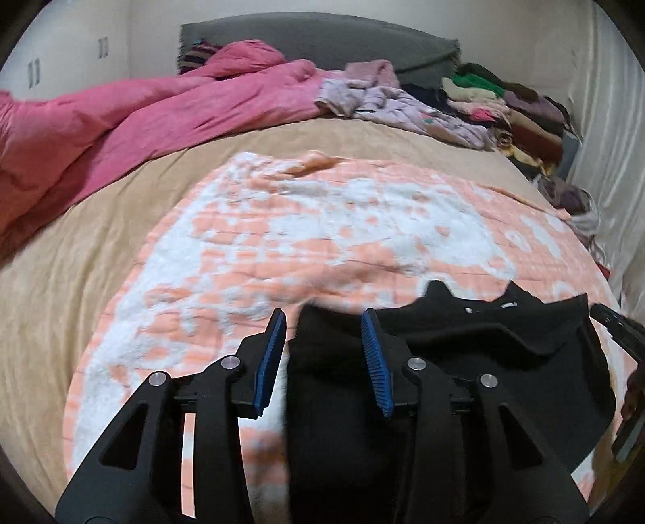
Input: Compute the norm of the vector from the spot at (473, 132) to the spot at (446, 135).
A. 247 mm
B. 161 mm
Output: B. 161 mm
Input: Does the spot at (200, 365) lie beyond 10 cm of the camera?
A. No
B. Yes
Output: B. Yes
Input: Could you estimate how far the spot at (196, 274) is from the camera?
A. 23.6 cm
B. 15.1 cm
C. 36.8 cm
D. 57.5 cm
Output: A. 23.6 cm
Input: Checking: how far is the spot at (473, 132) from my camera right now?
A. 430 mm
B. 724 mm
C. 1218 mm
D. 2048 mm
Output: B. 724 mm
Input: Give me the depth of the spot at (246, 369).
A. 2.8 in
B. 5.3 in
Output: A. 2.8 in
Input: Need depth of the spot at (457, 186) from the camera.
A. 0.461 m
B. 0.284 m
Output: A. 0.461 m
